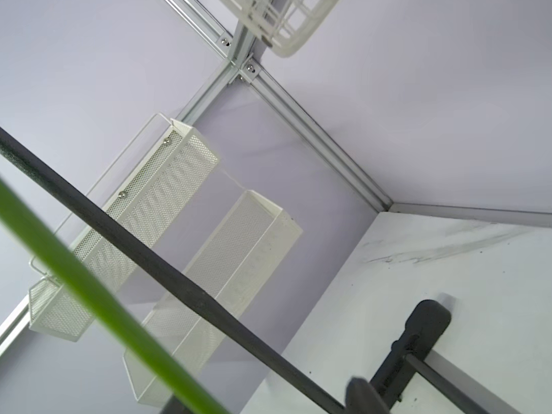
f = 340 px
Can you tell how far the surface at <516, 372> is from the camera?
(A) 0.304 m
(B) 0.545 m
(A) 0.304 m

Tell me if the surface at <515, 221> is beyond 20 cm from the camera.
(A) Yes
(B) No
(A) Yes

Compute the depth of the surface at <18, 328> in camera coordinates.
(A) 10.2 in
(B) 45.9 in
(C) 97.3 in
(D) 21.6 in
(D) 21.6 in

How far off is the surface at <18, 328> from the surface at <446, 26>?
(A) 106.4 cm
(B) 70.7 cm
(B) 70.7 cm

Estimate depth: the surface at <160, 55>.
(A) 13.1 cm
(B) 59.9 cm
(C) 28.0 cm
(B) 59.9 cm

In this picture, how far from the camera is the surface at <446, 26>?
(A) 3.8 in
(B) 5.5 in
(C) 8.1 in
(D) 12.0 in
(D) 12.0 in

